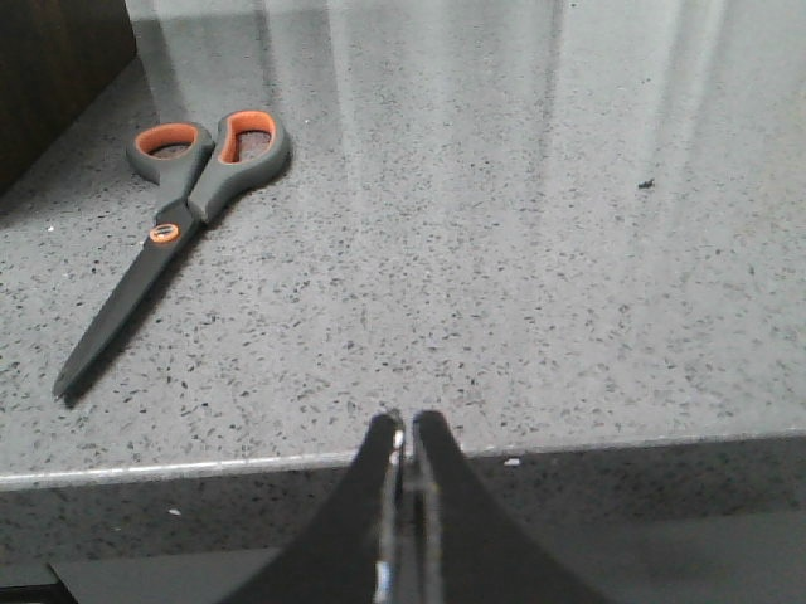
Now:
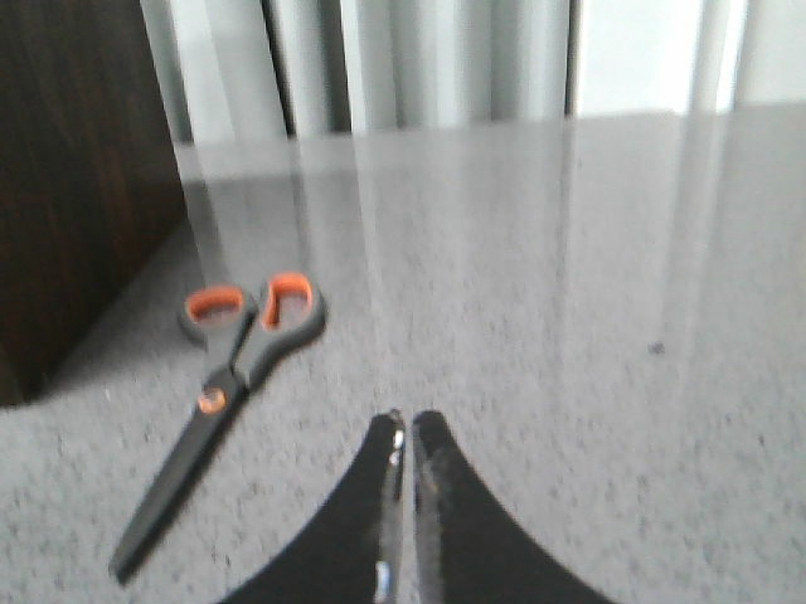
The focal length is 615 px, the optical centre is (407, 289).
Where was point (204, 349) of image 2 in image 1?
[156, 184]
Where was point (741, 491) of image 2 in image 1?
[727, 317]
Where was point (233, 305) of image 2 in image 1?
[188, 141]
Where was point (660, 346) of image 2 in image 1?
[650, 183]
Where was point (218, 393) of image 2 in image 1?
[172, 227]
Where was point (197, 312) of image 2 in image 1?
[148, 148]
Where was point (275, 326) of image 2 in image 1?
[234, 162]
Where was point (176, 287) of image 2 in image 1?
[126, 124]
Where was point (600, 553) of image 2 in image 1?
[576, 374]
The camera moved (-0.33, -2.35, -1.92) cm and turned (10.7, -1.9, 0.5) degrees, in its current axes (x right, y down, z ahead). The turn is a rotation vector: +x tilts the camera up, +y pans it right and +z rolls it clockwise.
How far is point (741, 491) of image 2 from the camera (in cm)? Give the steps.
Match in image 1: (727, 317)
Lens distortion: small
Without the rotation = (727, 317) rotated by (-10.7, 1.9, -0.5) degrees = (763, 433)
Disparity in y = 433 − 491 = -58 px
Pixels from centre = 433 − 289 = 144 px
Depth = (focal length × move down − pixels from centre × move ahead) / disparity = (615 × (-2.35) − 144 × (-1.92)) / (-58) = (-1445.25 − (-276.48)) / (-58) = -1168.77 / (-58) = 20.2 cm
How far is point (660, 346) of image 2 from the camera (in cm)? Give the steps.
Match in image 1: (650, 183)
Lens distortion: small
Without the rotation = (650, 183) rotated by (-10.7, 1.9, -0.5) degrees = (670, 296)
Disparity in y = 296 − 346 = -50 px
Pixels from centre = 296 − 289 = 7 px
Depth = (focal length × move down − pixels from centre × move ahead) / disparity = (615 × (-2.35) − 7 × (-1.92)) / (-50) = (-1445.25 − (-13.44)) / (-50) = -1431.81 / (-50) = 28.6 cm
